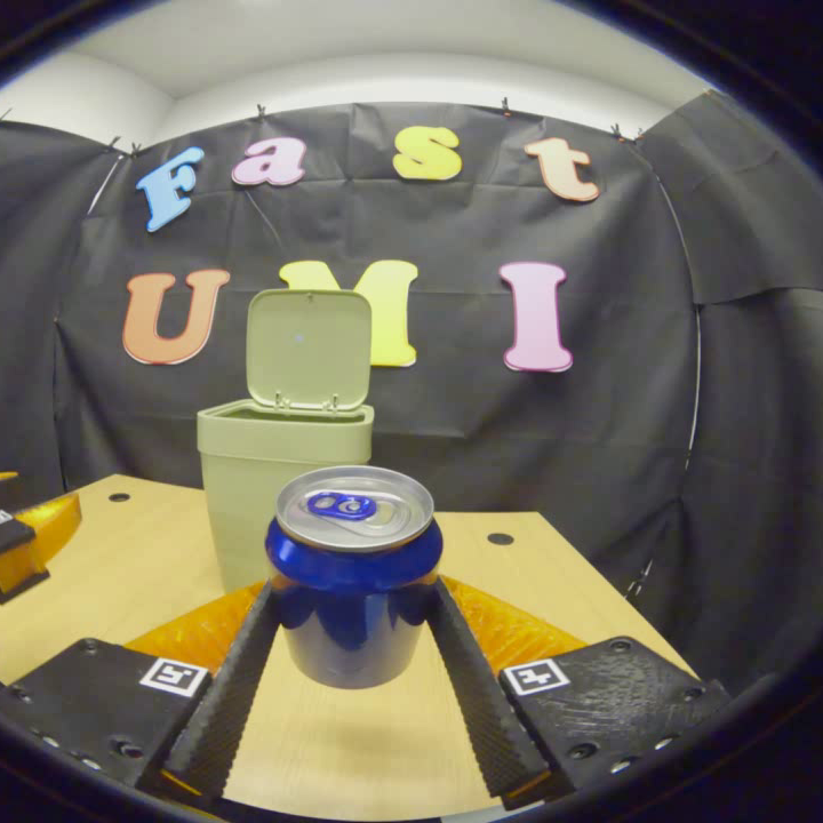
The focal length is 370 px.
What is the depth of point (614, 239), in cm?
64.7
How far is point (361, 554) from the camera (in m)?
0.10
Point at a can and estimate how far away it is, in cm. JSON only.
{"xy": [351, 544], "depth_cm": 9.9}
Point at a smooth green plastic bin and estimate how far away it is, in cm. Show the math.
Pixel: (286, 432)
Opposite edges: (198, 441), (371, 437)
Apparent size = √((371 - 198)² + (441 - 437)²) = 173 px
Physical size ≈ 18.7 cm
Depth = focal length · physical size / apparent size = 370 · 18.7 / 173 = 40.0 cm
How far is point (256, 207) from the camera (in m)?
0.85
